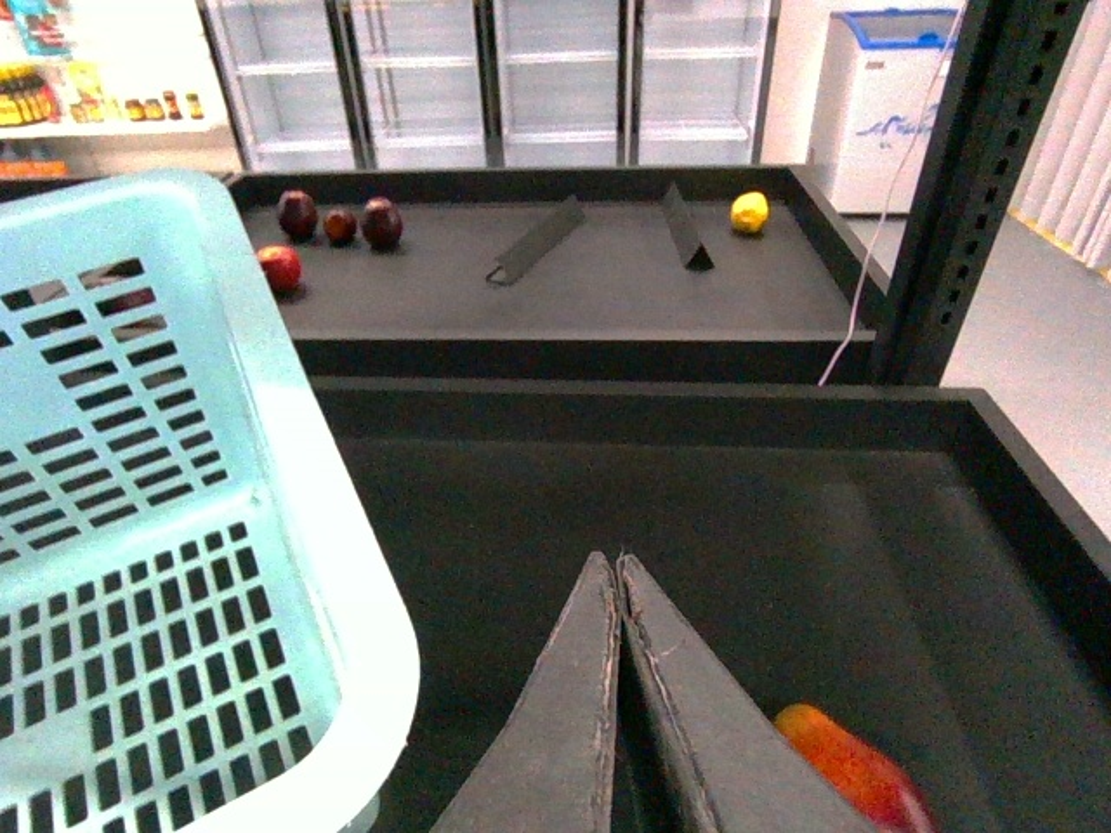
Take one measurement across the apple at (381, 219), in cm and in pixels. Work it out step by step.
True size ≈ 8.9 cm
Endpoints: (381, 198), (381, 249)
Size in the image = 249 - 198 = 51 px
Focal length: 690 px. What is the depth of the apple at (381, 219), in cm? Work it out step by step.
Depth = focal length * true size / size in the image = 690 * 8.9 / 51 = 120.4 cm
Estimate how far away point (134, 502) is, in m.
0.383
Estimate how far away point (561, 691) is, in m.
0.070
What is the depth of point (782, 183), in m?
1.406
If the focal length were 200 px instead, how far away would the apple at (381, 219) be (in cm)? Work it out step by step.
Depth = focal length * true size / size in the image = 200 * 8.9 / 51 = 34.9 cm
